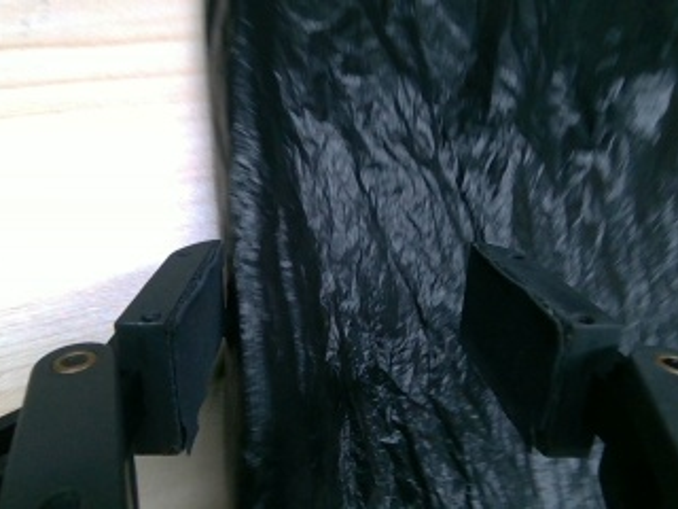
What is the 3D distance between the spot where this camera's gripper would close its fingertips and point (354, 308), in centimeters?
2.5

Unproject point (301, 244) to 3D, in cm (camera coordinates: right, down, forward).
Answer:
(-1.1, -0.3, 13.6)

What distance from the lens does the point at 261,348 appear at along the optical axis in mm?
111

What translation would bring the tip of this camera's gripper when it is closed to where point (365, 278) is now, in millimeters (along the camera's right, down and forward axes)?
(6, 0, 29)

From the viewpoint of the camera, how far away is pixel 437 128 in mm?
174

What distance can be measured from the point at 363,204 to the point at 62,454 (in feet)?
0.39

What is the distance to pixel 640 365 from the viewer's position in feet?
0.23

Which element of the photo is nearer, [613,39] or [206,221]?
[206,221]

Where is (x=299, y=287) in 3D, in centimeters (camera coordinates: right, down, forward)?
(-1.1, 0.9, 12.9)

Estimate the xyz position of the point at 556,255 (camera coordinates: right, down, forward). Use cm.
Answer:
(8.0, 0.0, 17.6)

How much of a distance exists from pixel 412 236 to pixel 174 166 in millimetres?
80

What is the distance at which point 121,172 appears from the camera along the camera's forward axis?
0.13 m

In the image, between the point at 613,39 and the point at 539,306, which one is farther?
the point at 613,39

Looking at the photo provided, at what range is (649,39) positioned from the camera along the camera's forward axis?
21.7 cm

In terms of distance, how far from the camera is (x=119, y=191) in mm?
131

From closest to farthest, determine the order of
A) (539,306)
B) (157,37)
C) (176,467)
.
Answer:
1. (539,306)
2. (176,467)
3. (157,37)

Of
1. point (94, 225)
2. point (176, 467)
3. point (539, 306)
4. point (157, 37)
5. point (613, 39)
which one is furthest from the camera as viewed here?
point (613, 39)

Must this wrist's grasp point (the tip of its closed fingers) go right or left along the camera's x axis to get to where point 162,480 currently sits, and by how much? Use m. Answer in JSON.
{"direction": "left", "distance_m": 0.042}

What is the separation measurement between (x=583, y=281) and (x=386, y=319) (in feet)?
0.28

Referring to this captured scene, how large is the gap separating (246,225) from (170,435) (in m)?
0.06

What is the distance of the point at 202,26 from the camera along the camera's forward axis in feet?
0.51

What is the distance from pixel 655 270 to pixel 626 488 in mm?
146

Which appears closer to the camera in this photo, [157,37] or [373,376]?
[373,376]

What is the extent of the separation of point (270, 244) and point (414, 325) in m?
0.05

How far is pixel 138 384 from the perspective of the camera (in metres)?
0.07

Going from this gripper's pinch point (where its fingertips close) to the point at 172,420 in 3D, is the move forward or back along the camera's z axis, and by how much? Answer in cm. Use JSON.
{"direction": "back", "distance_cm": 4.2}

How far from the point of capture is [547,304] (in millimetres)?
79
